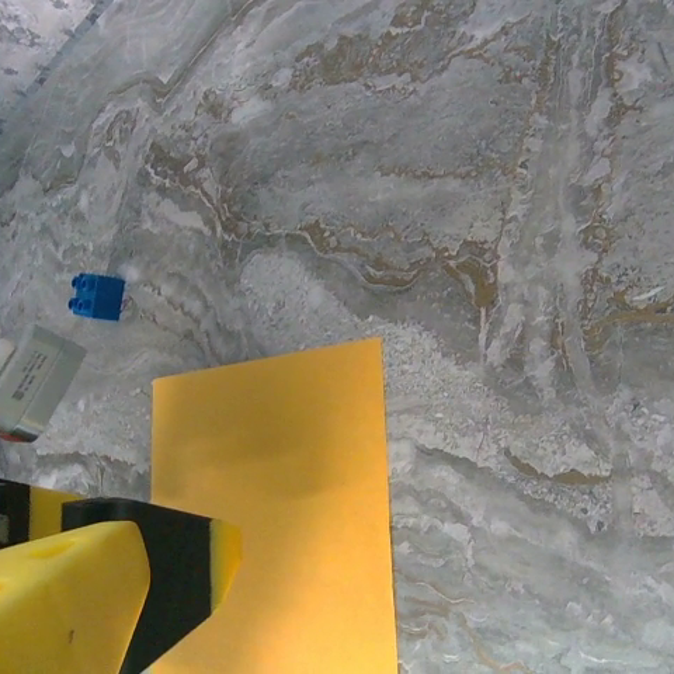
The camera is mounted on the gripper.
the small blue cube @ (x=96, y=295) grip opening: 34 millimeters
